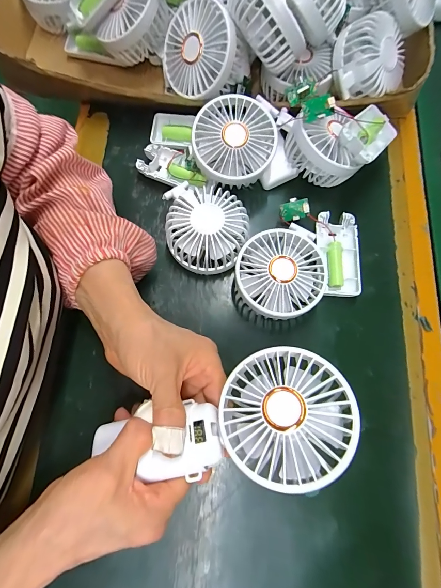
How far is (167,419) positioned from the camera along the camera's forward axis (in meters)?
0.190

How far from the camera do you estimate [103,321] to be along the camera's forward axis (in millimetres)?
222

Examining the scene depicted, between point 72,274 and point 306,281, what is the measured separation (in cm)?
20.5

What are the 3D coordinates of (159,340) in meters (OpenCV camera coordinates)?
(-0.043, 0.033, 0.205)

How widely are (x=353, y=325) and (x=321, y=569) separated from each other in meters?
0.218

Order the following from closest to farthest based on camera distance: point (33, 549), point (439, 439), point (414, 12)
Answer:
1. point (33, 549)
2. point (439, 439)
3. point (414, 12)

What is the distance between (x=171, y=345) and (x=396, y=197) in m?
0.320

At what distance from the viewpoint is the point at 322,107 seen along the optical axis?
11.30 inches

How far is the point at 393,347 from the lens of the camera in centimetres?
29.8

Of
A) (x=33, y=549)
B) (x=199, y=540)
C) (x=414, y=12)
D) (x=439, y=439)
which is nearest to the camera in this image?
(x=33, y=549)

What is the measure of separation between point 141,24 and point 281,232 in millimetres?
276

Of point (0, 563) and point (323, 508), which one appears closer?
point (0, 563)

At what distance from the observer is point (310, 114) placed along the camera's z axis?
0.945 ft

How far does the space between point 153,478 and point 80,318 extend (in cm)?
18.1

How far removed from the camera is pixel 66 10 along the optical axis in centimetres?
36.8

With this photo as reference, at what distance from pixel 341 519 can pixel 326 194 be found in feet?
1.066

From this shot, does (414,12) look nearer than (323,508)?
No

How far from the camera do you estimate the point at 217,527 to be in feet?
0.850

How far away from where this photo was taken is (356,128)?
0.976 feet

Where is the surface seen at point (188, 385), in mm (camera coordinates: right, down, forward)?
(-25, 72, 228)

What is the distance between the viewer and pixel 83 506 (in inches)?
6.45

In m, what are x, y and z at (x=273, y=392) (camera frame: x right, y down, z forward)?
(0.035, 0.065, 0.191)

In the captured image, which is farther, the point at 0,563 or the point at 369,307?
the point at 369,307
